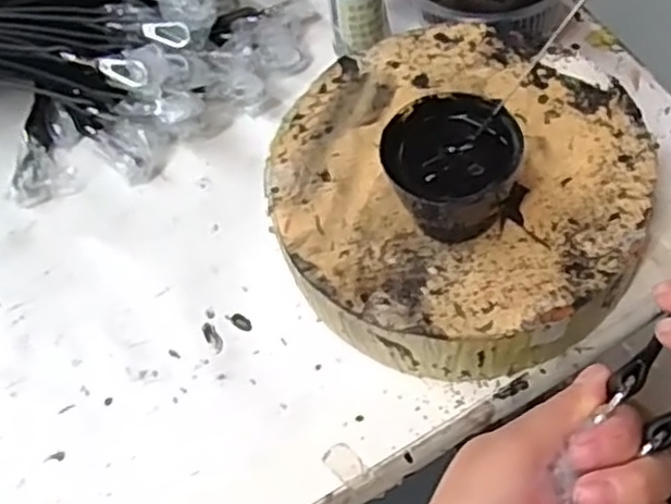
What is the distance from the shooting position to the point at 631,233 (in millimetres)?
346

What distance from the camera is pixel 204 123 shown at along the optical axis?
48.7cm

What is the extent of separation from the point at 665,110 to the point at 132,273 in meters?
0.334

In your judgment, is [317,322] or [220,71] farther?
[220,71]

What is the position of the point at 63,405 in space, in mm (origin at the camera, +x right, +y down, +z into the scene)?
(-138, 80, 413)

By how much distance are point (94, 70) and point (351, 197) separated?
0.578ft

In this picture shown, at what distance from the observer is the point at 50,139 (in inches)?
19.69

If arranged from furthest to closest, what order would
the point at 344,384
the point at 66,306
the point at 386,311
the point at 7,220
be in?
the point at 7,220, the point at 66,306, the point at 344,384, the point at 386,311

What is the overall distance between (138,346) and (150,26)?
19.7 centimetres

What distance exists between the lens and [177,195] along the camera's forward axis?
0.470m

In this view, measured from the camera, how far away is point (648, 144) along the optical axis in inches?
14.57

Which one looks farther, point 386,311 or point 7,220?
point 7,220

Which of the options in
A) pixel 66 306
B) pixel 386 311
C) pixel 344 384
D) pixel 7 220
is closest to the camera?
pixel 386 311

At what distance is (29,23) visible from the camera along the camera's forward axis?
18.81 inches

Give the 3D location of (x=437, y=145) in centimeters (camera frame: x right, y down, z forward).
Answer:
(4.9, -5.0, 35.3)

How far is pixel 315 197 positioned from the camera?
0.390m

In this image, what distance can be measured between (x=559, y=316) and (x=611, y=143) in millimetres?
104

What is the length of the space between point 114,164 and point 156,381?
5.77 inches

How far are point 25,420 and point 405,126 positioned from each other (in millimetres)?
246

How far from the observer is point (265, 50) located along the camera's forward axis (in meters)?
0.502

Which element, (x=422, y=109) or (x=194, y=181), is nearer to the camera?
(x=422, y=109)

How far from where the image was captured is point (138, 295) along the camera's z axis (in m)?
0.442

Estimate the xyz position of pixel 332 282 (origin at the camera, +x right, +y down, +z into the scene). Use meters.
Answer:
(-0.001, 0.015, 0.361)
